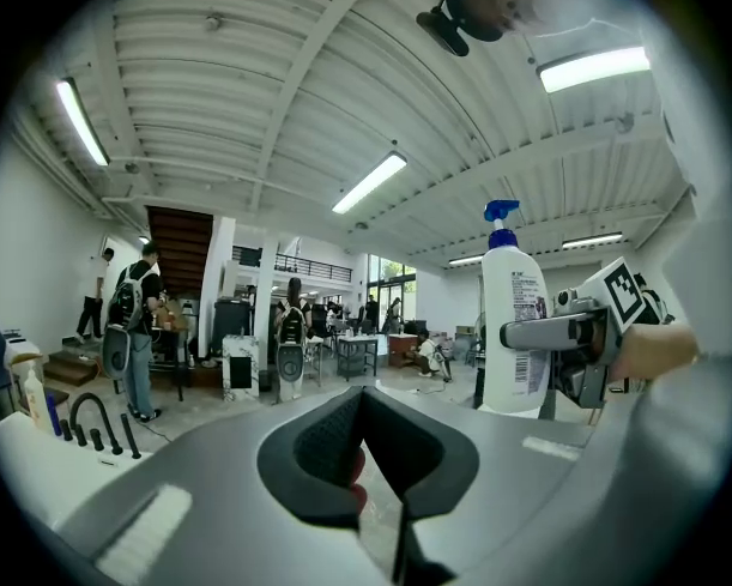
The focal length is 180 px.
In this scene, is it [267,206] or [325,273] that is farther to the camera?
[325,273]

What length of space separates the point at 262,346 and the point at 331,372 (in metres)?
1.49

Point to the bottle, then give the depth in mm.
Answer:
(504, 282), 161 mm

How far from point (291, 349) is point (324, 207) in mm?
2174

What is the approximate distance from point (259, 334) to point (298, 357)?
0.89 m

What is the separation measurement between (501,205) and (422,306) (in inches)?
197.02

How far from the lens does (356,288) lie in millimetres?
5234

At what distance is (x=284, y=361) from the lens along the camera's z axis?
1.97 m

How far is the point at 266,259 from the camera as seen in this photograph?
8.567ft

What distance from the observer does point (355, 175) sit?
6.494 feet

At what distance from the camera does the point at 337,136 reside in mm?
1415

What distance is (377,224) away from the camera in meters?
2.91

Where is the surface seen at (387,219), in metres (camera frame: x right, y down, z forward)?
(0.338, -1.148, 2.718)

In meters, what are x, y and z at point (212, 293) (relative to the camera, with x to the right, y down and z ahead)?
(-2.624, -0.010, 2.555)

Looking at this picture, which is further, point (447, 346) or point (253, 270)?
point (253, 270)

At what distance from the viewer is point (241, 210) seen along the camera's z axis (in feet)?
7.61

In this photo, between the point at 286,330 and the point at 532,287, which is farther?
the point at 286,330

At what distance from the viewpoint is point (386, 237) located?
3697 mm
